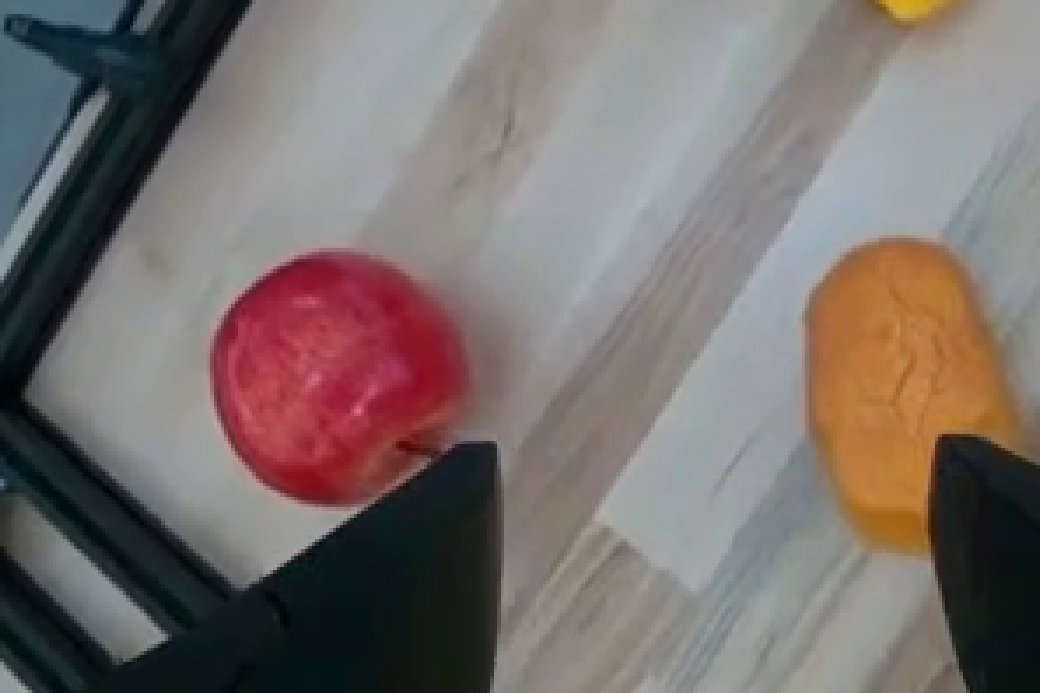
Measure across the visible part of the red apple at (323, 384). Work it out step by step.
Actual size: about 7.7 cm
Edges: (238, 456), (428, 296)
Size in pixels = sqrt((428 - 238)^2 + (456 - 296)^2) = 248 px
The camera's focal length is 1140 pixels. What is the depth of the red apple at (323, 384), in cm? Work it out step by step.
Depth = focal length * actual size / size in pixels = 1140 * 7.7 / 248 = 35.4 cm
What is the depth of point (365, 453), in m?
0.354
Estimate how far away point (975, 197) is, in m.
0.358
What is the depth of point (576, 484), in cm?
39.0
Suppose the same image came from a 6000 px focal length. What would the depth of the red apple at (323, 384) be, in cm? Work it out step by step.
Depth = focal length * actual size / size in pixels = 6000 * 7.7 / 248 = 186.3 cm
